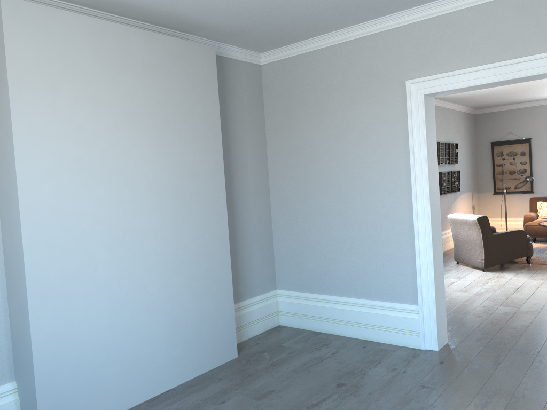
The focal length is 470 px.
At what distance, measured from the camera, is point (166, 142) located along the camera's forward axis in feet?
11.5

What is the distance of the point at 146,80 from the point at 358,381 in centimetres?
262

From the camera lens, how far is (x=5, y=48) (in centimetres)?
265

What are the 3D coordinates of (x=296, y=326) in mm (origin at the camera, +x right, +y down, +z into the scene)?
(226, 1244, 4708)

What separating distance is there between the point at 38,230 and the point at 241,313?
2164mm

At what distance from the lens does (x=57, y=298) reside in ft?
9.31

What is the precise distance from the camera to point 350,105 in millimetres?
4193

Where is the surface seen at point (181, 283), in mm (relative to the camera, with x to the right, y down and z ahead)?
(-694, 616, 3567)

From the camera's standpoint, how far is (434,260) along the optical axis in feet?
12.5

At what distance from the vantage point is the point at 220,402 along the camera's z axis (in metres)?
3.19

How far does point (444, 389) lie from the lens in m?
3.15

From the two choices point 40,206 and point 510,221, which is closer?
point 40,206

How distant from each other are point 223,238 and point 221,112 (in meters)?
1.21

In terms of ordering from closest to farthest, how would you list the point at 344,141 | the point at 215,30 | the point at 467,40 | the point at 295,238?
1. the point at 467,40
2. the point at 215,30
3. the point at 344,141
4. the point at 295,238

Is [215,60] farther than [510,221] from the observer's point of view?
No

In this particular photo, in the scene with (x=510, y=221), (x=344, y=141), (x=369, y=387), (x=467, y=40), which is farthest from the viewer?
(x=510, y=221)

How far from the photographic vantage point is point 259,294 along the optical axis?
4.68 m

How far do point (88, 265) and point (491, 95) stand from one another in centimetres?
778

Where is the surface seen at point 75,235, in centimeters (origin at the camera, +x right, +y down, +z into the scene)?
(-123, 21, 293)

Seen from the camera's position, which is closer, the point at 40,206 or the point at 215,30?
the point at 40,206

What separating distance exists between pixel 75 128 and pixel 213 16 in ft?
4.54

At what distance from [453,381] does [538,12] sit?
260 cm

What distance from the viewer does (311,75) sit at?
4429mm
